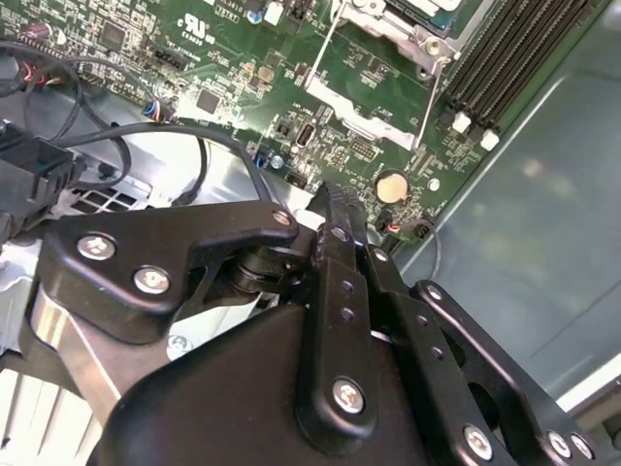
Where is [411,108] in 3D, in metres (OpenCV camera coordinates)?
(0.061, -0.072, 0.225)

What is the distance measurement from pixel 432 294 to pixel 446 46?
0.15m

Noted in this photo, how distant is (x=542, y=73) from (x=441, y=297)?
6.73 inches

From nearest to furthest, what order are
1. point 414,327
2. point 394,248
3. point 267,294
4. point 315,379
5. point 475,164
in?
1. point 315,379
2. point 414,327
3. point 267,294
4. point 475,164
5. point 394,248

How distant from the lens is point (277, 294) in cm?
11.5

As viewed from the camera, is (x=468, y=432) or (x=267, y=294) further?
(x=267, y=294)

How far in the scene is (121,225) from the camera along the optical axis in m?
0.08

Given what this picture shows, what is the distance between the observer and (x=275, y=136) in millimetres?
235

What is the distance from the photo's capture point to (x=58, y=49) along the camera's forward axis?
0.21 meters

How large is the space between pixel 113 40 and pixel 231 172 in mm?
100

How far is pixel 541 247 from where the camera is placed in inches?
6.80

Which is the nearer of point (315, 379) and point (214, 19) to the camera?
point (315, 379)

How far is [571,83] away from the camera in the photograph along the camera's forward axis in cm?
20.0

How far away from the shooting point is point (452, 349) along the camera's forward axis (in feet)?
0.35

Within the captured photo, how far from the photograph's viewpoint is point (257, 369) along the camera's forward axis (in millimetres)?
67

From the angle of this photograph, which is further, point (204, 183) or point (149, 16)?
point (204, 183)

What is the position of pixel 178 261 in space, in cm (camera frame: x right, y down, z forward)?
(-2.6, 0.6, 7.7)

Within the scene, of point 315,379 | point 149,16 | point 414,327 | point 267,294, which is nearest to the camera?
point 315,379

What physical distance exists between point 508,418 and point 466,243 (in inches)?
5.74

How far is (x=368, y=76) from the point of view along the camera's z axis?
0.22 m

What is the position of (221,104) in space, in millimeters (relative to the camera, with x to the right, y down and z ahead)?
(-51, -75, 226)

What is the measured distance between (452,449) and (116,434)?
51 millimetres
